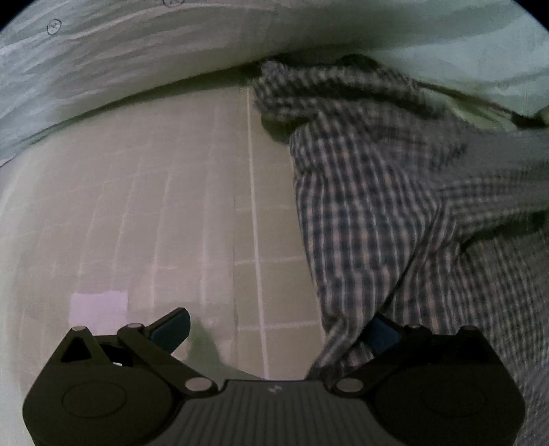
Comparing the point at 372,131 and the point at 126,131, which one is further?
the point at 126,131

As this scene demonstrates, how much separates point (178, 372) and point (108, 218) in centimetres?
20.0

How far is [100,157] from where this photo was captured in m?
0.246

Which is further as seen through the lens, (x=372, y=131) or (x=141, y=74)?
(x=141, y=74)

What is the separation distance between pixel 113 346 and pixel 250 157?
0.680ft

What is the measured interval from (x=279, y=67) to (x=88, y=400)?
0.359 m

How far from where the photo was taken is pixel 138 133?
0.869ft

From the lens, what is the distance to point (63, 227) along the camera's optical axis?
19.9cm

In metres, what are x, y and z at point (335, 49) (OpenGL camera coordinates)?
(0.093, 0.305, -0.298)

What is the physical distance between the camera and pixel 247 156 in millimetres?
241

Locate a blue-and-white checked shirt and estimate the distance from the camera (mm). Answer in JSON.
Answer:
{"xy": [377, 192], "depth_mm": 182}

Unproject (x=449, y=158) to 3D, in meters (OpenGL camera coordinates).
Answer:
(0.189, 0.098, -0.219)

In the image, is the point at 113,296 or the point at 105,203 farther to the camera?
the point at 105,203

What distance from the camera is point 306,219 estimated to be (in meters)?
0.180

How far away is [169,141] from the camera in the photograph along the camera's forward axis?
25.4 cm

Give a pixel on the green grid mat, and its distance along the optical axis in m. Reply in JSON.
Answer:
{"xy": [137, 206], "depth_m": 0.211}

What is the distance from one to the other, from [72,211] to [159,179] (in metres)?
0.108

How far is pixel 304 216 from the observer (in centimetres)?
18.2

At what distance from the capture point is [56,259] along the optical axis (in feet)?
0.598
